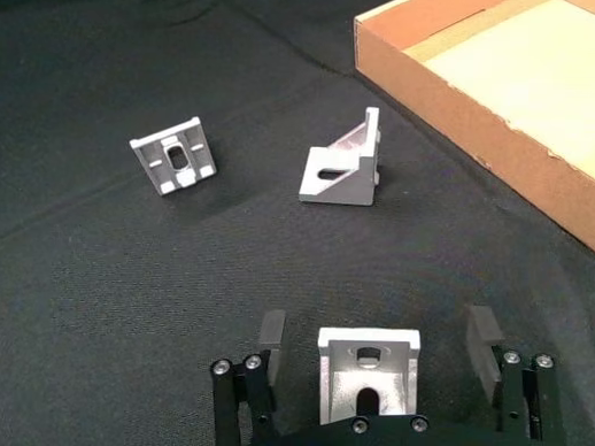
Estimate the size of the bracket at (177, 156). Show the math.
Real span: about 3.3 cm
Endpoints: (144, 168), (207, 146)
Apparent span = sqrt((207 - 144)^2 + (168 - 146)^2) = 67 px
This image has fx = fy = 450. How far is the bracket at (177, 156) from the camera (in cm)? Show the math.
Depth = focal length * real span / apparent span = 450 * 3.3 / 67 = 22.2 cm
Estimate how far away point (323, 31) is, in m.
0.35
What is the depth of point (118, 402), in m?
0.18
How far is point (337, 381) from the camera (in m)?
0.17
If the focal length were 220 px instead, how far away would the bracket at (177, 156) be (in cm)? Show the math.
Depth = focal length * real span / apparent span = 220 * 3.3 / 67 = 10.8 cm
